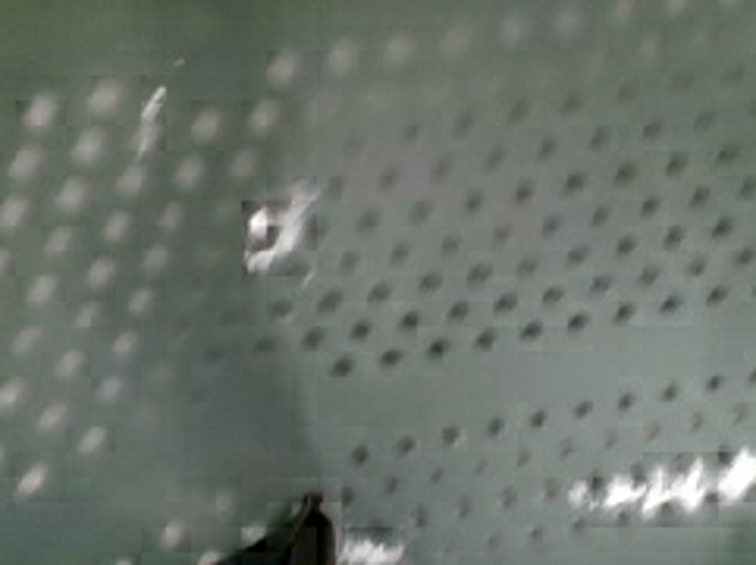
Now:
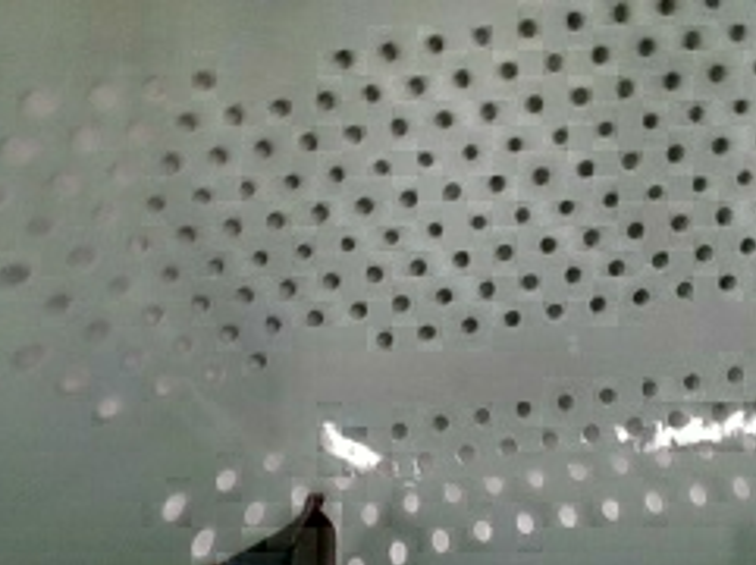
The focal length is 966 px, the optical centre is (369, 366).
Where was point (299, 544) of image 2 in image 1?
on the gripper
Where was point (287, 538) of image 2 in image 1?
on the gripper
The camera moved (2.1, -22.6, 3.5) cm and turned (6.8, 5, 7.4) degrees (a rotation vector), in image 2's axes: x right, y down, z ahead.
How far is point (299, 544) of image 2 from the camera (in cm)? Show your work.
Match in image 1: it moves with the camera, so can't triangulate
Depth: about 14.0 cm
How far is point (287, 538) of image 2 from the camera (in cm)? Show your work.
Match in image 1: it moves with the camera, so can't triangulate
Depth: about 14.2 cm
